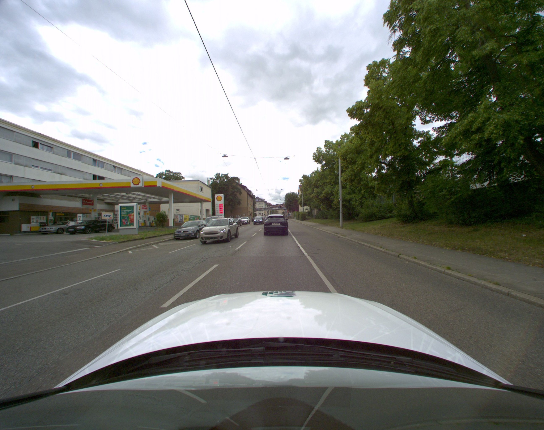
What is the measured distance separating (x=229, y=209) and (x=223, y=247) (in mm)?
60885

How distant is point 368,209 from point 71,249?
75.9ft

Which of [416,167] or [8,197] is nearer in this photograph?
[416,167]

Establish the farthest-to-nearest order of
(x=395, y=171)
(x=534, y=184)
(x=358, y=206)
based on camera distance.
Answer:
(x=358, y=206) > (x=395, y=171) > (x=534, y=184)

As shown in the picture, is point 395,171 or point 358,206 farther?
point 358,206

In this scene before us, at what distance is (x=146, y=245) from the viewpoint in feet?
41.6

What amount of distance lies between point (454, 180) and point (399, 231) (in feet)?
12.4

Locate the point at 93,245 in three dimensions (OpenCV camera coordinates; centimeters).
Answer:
(-1092, 187, 1221)

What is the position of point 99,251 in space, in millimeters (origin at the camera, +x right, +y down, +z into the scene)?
(-9294, 1925, 10702)

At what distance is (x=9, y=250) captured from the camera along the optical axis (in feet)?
32.4

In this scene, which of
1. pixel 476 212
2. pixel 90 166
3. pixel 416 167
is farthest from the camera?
pixel 90 166

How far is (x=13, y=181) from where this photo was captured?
24243 millimetres

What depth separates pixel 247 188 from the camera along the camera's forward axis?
253 feet

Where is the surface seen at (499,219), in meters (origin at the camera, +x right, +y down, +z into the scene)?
(10.07, 0.27, 9.17)

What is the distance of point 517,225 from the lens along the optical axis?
8.19 metres

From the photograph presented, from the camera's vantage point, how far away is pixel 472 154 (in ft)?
25.8

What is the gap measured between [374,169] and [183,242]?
1368 cm

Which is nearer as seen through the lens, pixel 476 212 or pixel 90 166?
pixel 476 212

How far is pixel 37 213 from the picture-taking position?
81.7 ft

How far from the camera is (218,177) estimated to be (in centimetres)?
6749

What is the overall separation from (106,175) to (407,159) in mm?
46309

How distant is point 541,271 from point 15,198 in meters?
40.2

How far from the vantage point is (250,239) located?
1338 centimetres
